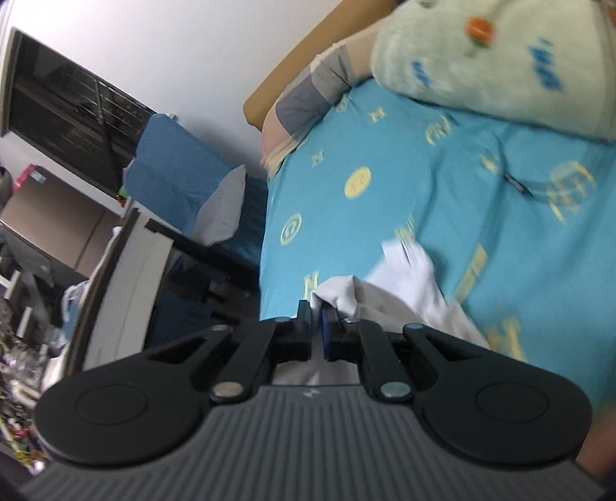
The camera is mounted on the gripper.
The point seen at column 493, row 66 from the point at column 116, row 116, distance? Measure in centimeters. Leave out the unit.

179.6

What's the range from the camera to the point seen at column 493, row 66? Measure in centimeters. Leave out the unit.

25.8

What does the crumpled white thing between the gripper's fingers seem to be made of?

Soft fabric

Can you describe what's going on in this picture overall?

A black gripper reaches over a bed with a blue patterned sheet, where a crumpled white cloth lies at its fingertips. A pale pillow or cushion with colourful motifs sits at the upper right. To the left, the tilted view shows a chair with blue fabric and a grey cushion, a dark window and some clutter.

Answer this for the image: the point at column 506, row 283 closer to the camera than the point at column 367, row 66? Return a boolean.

true

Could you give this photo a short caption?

Gripper reaching for white cloth on a bed

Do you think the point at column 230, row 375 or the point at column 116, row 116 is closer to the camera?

point at column 230, row 375

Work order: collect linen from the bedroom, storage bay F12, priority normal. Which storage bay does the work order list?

F12

